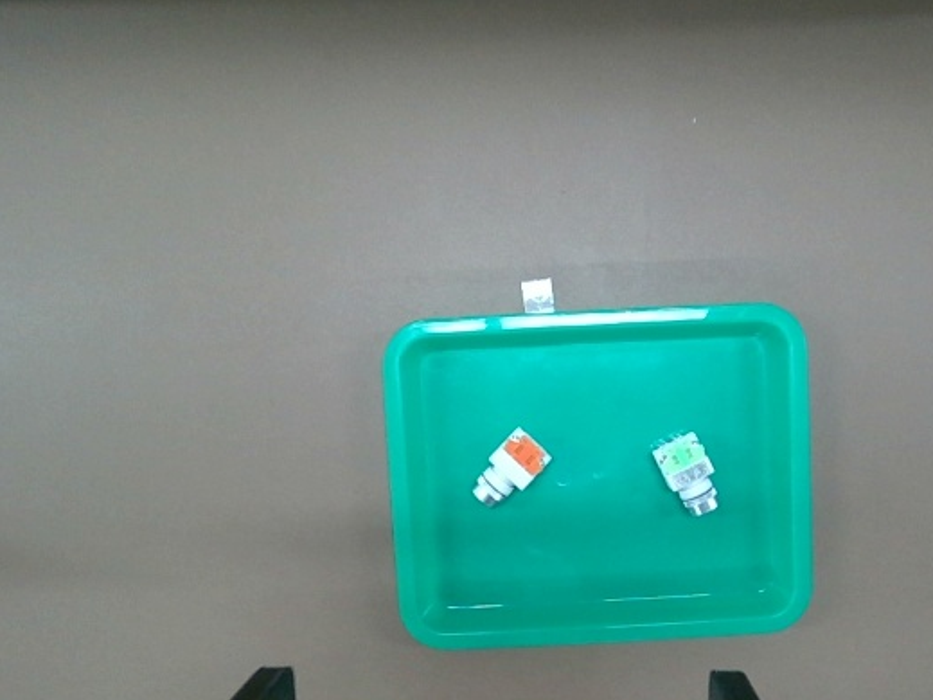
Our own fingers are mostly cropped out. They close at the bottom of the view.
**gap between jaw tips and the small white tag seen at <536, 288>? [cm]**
44 cm

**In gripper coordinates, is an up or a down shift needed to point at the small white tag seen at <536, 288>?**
up

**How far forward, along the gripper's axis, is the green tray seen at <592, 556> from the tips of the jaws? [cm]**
41 cm

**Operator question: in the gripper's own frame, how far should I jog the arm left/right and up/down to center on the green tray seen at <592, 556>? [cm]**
5 cm to the right, 9 cm down

